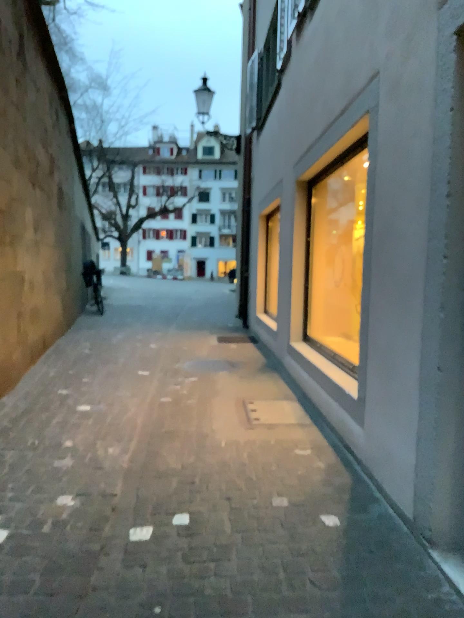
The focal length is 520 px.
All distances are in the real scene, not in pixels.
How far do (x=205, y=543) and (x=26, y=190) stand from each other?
391 cm

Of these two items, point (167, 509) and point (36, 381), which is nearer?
point (167, 509)

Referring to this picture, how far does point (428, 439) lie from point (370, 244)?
3.68 feet

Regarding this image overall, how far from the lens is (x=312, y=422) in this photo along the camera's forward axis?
3.88 metres

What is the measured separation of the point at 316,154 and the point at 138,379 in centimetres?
258

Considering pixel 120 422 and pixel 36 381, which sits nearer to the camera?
pixel 120 422

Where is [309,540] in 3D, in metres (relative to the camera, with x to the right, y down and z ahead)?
(0.34, 1.02, 2.23)

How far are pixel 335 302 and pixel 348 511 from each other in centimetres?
229

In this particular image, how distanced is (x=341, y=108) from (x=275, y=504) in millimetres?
2579

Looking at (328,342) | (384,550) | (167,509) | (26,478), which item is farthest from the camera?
(328,342)

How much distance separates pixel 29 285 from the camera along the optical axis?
498cm

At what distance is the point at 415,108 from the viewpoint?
2.30 m

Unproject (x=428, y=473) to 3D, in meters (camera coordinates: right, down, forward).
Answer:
(0.81, 0.71, 2.14)

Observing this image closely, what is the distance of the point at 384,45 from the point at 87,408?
3180mm

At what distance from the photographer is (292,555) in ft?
6.98

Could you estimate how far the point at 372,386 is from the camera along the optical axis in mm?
2814

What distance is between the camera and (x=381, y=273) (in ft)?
8.85

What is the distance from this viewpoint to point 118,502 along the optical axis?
2.60m

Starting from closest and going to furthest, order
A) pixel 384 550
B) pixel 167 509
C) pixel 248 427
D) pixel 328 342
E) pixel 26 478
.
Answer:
pixel 384 550 → pixel 167 509 → pixel 26 478 → pixel 248 427 → pixel 328 342

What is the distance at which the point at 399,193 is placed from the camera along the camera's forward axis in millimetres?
2510

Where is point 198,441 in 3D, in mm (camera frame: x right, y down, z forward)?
(-216, 920, 3424)

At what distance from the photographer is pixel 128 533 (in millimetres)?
2311
